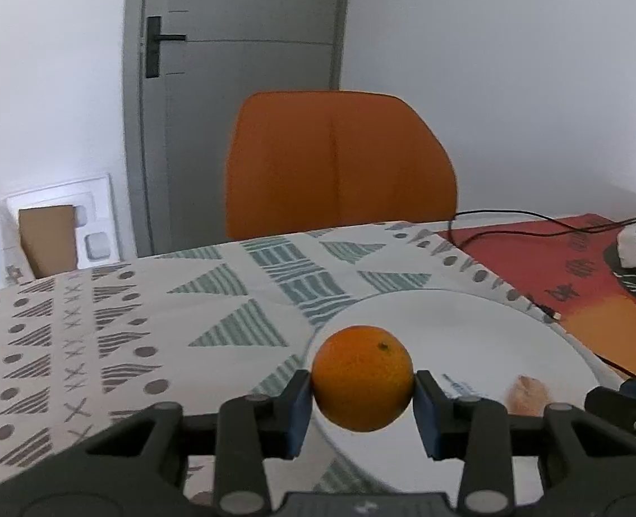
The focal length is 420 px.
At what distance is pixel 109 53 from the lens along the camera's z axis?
1266mm

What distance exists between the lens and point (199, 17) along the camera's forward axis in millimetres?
1347

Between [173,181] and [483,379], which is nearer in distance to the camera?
[483,379]

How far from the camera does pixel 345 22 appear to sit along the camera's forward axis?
1.571 m

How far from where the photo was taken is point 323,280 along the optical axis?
419 mm

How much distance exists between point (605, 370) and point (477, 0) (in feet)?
3.508

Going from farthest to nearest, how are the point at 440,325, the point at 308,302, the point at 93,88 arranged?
1. the point at 93,88
2. the point at 308,302
3. the point at 440,325

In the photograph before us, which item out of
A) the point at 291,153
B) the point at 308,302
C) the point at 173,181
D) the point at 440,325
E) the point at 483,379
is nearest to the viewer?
the point at 483,379

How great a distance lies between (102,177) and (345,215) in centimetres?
111.2

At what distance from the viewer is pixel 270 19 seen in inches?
57.44

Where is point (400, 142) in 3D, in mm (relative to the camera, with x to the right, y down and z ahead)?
(163, -238, 819)

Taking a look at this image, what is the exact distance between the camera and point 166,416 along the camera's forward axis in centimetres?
8.8

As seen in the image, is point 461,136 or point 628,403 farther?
point 461,136

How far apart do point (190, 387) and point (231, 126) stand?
4.832 feet

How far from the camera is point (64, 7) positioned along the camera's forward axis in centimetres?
110.4

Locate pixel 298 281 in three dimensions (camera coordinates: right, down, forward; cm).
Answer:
(-1.9, 2.3, 41.6)

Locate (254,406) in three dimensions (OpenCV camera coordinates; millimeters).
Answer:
(-16, 36, 99)

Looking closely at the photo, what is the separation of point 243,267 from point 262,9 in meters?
1.404

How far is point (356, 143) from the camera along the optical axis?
0.808 m

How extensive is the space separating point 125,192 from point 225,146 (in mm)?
443

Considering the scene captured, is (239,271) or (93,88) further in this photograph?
(93,88)

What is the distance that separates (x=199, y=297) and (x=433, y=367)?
221 millimetres

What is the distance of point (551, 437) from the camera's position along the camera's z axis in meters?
0.076
